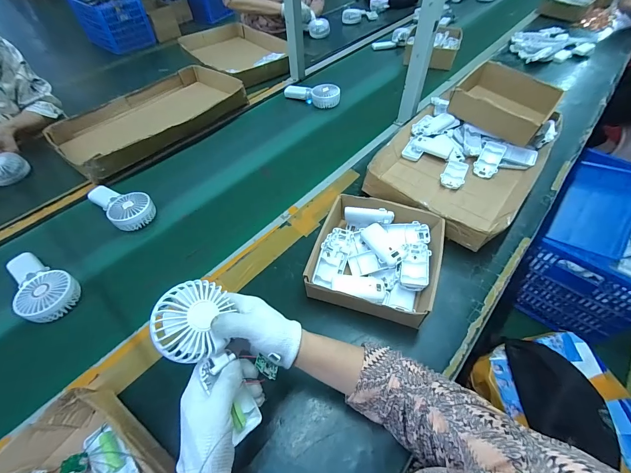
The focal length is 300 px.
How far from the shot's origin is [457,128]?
2.523 ft

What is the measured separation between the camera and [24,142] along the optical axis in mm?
856

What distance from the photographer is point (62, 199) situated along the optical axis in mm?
698

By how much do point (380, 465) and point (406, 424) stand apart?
0.249ft

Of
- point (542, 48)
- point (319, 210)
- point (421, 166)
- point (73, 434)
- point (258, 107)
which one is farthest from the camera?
point (542, 48)

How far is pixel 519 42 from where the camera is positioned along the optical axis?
1.138 metres

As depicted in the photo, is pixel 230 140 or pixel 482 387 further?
pixel 230 140

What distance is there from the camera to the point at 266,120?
3.040 feet

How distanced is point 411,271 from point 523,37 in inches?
48.24

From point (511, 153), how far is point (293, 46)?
0.726 m

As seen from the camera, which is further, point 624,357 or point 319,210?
point 624,357

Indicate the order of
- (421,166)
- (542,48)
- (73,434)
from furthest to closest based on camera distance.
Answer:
(542,48)
(421,166)
(73,434)

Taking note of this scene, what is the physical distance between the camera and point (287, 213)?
66.7 centimetres

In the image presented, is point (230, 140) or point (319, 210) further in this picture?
point (230, 140)

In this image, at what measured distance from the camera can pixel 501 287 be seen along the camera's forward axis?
542 millimetres

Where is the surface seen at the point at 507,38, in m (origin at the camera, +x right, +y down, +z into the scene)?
(0.752, -0.777, 1.184)

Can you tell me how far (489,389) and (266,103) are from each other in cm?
98.9

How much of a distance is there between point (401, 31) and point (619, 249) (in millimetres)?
1106

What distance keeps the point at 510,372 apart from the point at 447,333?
32.0cm

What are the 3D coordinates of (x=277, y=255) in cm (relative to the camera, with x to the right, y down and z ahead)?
(-7.5, 3.8, 59.6)

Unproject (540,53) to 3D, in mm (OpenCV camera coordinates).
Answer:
(782, -636, 1047)

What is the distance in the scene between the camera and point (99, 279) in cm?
58.8

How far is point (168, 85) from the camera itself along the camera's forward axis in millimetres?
1015
